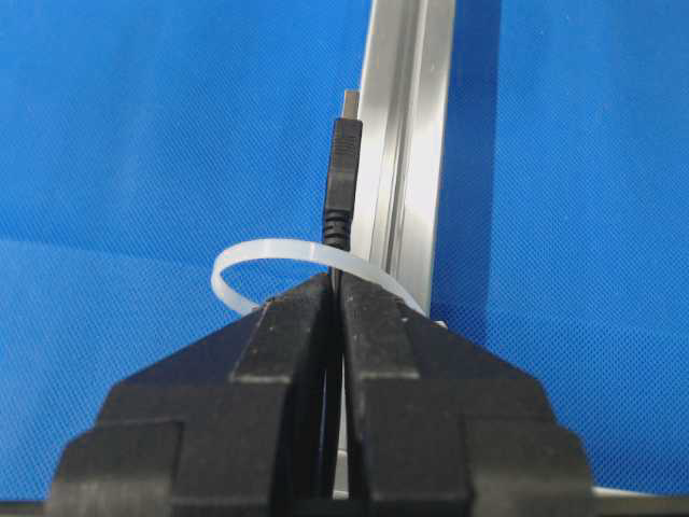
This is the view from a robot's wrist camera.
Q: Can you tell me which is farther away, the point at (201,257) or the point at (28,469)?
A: The point at (201,257).
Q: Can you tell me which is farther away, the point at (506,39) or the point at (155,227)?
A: The point at (506,39).
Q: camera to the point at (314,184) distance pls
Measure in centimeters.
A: Roughly 25.1 centimetres.
